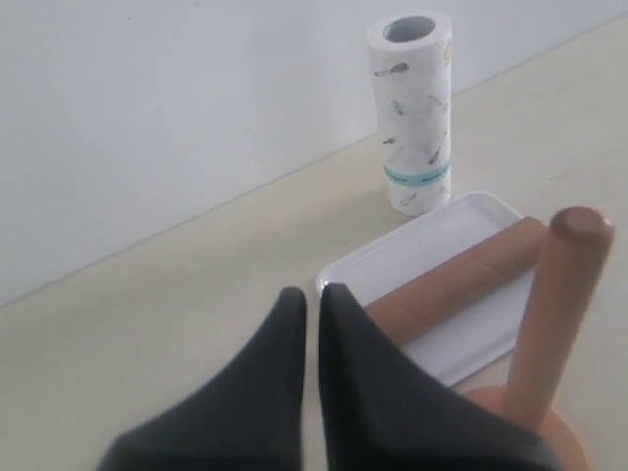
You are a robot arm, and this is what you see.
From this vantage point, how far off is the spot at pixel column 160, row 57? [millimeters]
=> Somewhere near 559 mm.
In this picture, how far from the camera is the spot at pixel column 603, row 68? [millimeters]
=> About 768 mm.
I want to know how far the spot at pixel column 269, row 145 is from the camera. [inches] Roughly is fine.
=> It's about 28 in away.
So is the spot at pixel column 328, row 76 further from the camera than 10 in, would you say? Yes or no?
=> yes
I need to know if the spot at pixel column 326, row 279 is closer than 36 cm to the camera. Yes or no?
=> no
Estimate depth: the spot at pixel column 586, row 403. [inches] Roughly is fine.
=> Around 17 in.
